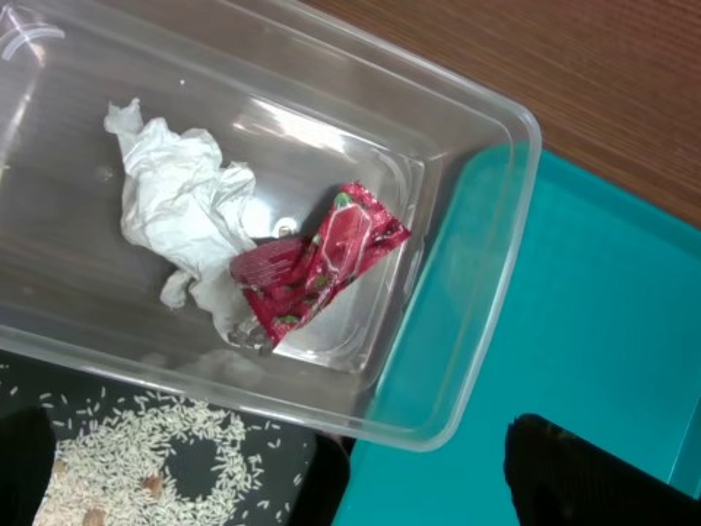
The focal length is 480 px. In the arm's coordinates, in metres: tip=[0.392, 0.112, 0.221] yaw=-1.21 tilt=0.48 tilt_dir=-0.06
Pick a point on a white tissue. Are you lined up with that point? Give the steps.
White tissue: at (184, 196)
Where the gripper would land: (213, 312)
Error right in the picture ≈ -0.018 m
Error up in the picture ≈ 0.068 m
Picture right, in the arm's axes = (cos(yaw), sin(yaw)) = (cos(-1.21), sin(-1.21)) = (0.353, -0.936)
Picture up, in the arm's axes = (-sin(yaw), cos(yaw)) = (0.936, 0.353)
Move = error right × picture right + error up × picture up = -0.018 × (0.353, -0.936) + 0.068 × (0.936, 0.353) = (0.057, 0.041) m
Goal = tip + move = (0.392, 0.112) + (0.057, 0.041) = (0.449, 0.153) m
Length of the move = √(0.057² + 0.041²) = 0.070 m
Lined up (within 0.02 m)? 0.070 ≥ 0.02, so no
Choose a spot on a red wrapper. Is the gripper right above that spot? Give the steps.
Red wrapper: at (295, 272)
Where the gripper would land: (213, 312)
Error right in the picture ≈ 0.048 m
Error up in the picture ≈ 0.026 m
Picture right, in the arm's axes = (cos(yaw), sin(yaw)) = (cos(-1.21), sin(-1.21)) = (0.353, -0.936)
Picture up, in the arm's axes = (-sin(yaw), cos(yaw)) = (0.936, 0.353)
Move = error right × picture right + error up × picture up = 0.048 × (0.353, -0.936) + 0.026 × (0.936, 0.353) = (0.041, -0.036) m
Goal = tip + move = (0.392, 0.112) + (0.041, -0.036) = (0.433, 0.076) m
Length of the move = √(0.041² + (-0.036)²) = 0.055 m
Lined up (within 0.02 m)? 0.055 ≥ 0.02, so no
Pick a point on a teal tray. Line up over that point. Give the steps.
Teal tray: at (619, 349)
Where the gripper would land: (213, 312)
Error right in the picture ≈ 0.331 m
Error up in the picture ≈ -0.040 m
Picture right, in the arm's axes = (cos(yaw), sin(yaw)) = (cos(-1.21), sin(-1.21)) = (0.353, -0.936)
Picture up, in the arm's axes = (-sin(yaw), cos(yaw)) = (0.936, 0.353)
Move = error right × picture right + error up × picture up = 0.331 × (0.353, -0.936) + (-0.040) × (0.936, 0.353) = (0.079, -0.324) m
Goal = tip + move = (0.392, 0.112) + (0.079, -0.324) = (0.471, -0.212) m
Length of the move = √(0.079² + (-0.324)²) = 0.333 m
Already lined up (within 0.02 m)? 0.333 ≥ 0.02, so no
